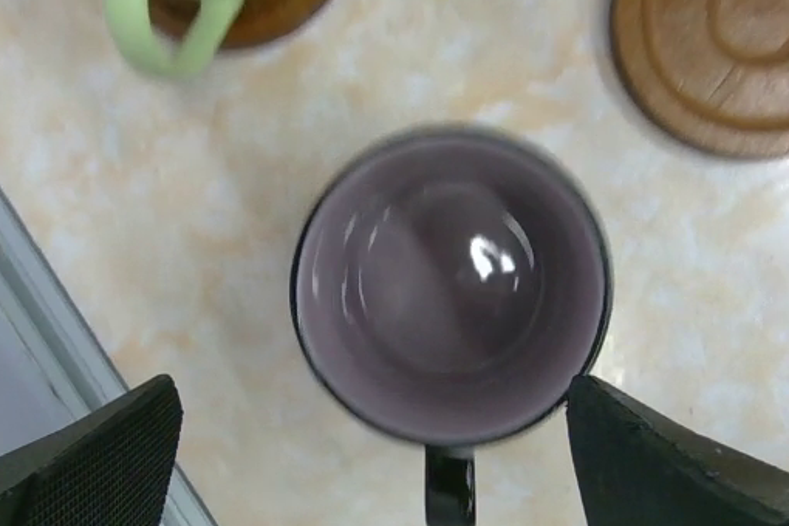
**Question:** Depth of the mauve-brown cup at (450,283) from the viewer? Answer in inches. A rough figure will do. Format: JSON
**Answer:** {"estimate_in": 10}

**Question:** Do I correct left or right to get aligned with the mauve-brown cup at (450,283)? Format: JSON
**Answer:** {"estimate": "right"}

